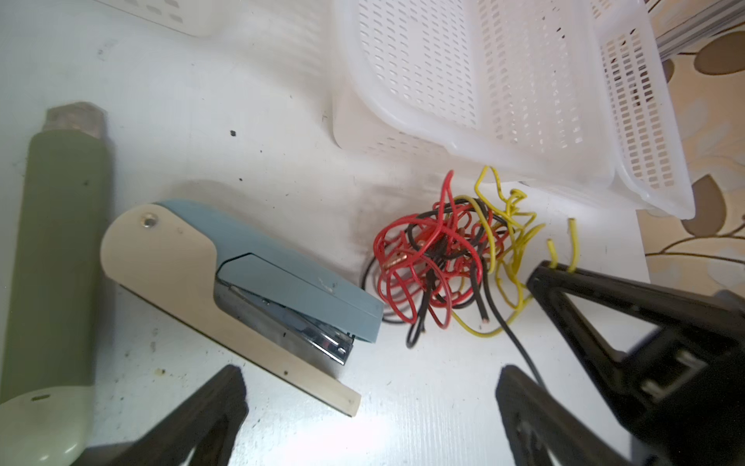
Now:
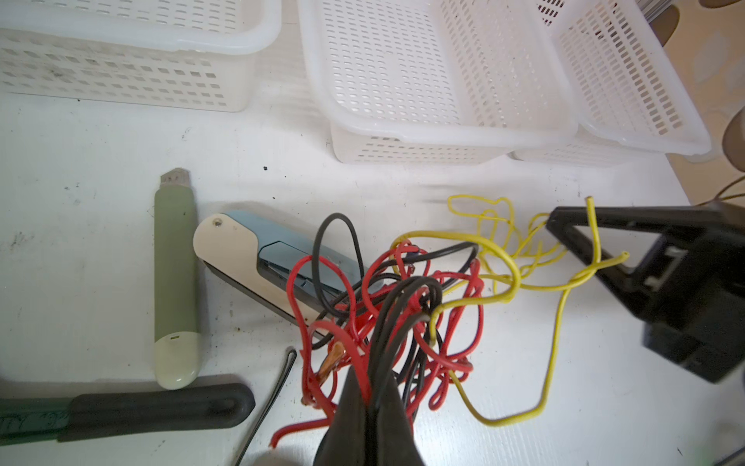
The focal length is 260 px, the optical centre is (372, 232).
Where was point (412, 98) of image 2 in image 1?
[431, 84]
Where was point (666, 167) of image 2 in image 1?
[634, 218]
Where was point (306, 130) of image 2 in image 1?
[298, 92]
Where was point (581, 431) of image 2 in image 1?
out of view
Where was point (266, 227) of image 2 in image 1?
[231, 231]
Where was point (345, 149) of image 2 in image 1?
[354, 136]
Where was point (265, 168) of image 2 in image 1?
[233, 133]
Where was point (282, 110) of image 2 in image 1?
[268, 54]
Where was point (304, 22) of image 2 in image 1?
out of view
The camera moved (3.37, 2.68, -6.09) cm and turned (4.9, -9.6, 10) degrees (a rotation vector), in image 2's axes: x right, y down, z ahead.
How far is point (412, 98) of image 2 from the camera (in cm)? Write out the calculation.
In image 1: (431, 84)
Lens distortion: small, but non-square pixels can throw off triangulation
Depth by eye: about 34.3 cm
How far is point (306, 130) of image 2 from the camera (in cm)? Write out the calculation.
In image 1: (298, 92)
Lens distortion: small, but non-square pixels can throw off triangulation
Depth by eye: about 28.7 cm
